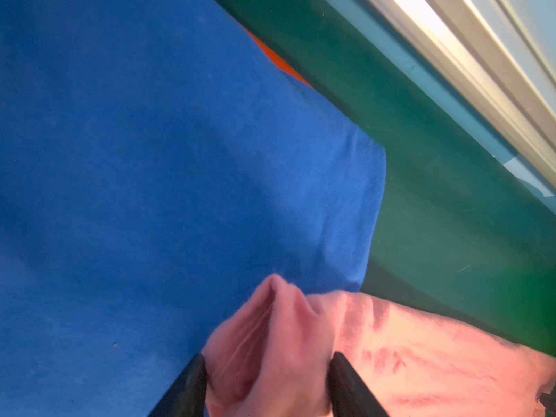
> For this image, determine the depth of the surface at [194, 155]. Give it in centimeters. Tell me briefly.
It's about 11.0 cm away.
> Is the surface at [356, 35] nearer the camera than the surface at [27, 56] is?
No
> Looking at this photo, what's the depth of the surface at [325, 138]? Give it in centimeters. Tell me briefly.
Close to 13.9 cm.
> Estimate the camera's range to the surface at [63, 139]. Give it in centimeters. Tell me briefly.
Depth: 8.8 cm.
